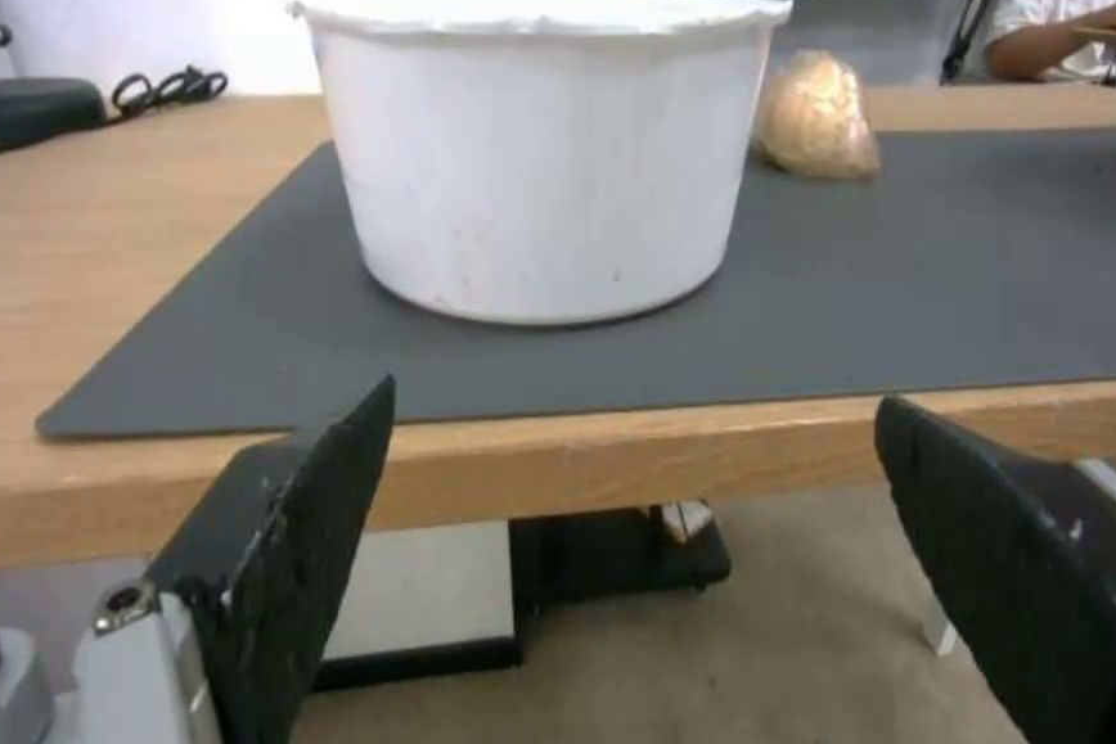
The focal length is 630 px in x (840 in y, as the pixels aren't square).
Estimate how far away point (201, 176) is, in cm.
47.4
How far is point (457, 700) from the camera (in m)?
1.120
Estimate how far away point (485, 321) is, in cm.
28.1
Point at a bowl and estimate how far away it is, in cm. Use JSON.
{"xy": [540, 144], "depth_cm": 23.9}
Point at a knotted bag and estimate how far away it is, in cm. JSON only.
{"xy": [817, 117], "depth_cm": 44.4}
